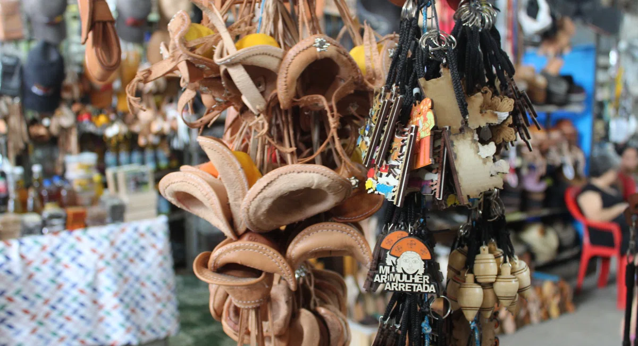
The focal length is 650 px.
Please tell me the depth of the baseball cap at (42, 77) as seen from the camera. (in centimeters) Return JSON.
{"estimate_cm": 220.6}
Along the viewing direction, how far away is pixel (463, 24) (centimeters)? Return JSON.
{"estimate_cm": 78.4}
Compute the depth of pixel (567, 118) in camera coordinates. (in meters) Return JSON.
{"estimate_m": 3.205}
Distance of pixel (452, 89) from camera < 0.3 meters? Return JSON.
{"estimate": false}
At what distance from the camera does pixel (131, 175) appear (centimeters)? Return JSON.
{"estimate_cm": 213.8}
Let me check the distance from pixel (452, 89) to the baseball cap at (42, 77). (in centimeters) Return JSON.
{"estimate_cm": 183.8}
